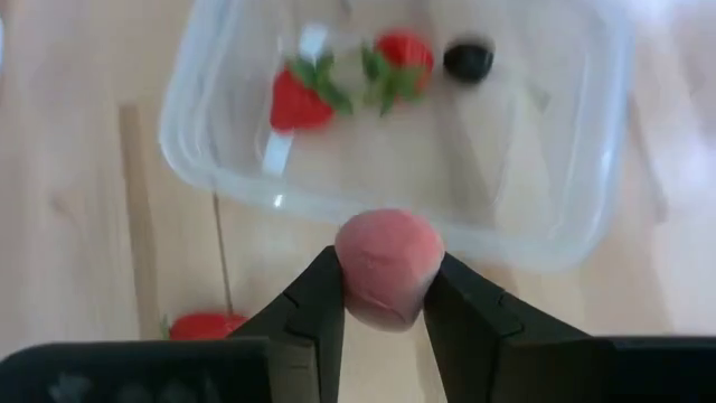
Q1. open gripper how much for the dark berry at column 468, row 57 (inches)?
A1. Best guess: 0.9 inches.

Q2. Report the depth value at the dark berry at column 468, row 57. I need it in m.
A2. The dark berry at column 468, row 57 sits about 0.178 metres away.

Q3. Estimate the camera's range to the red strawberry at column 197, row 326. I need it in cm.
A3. The camera is 15.6 centimetres from the red strawberry at column 197, row 326.

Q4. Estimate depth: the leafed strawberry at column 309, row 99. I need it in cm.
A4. 16.5 centimetres, roughly.

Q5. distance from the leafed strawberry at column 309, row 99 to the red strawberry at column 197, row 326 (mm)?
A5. Best guess: 111 millimetres.

